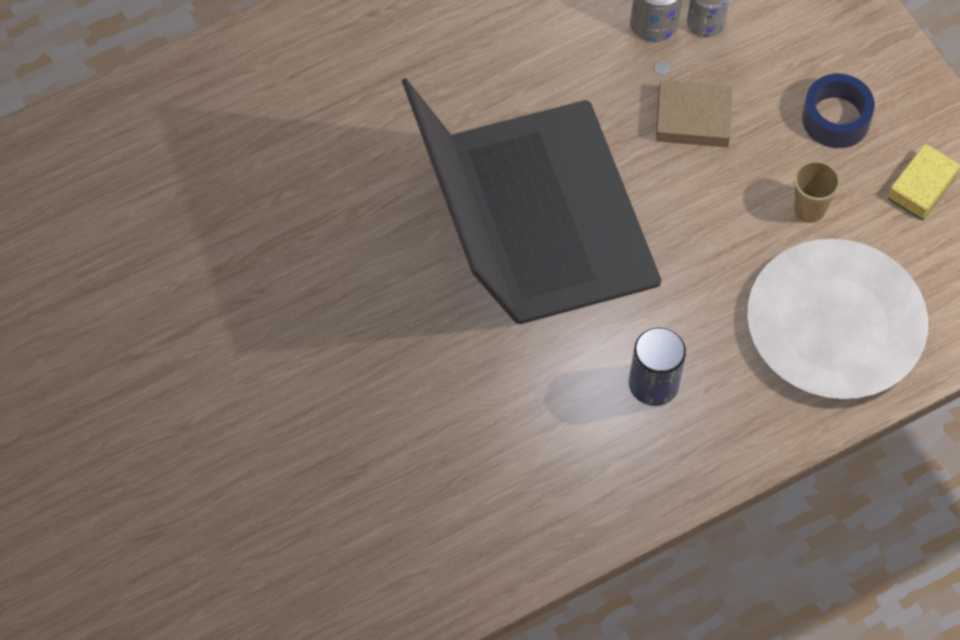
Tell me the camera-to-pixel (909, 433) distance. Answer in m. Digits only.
5.22
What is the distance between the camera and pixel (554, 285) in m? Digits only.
4.40
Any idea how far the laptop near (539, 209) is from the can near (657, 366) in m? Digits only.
0.36
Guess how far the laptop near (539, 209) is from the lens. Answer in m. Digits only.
4.46
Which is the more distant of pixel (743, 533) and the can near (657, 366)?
pixel (743, 533)
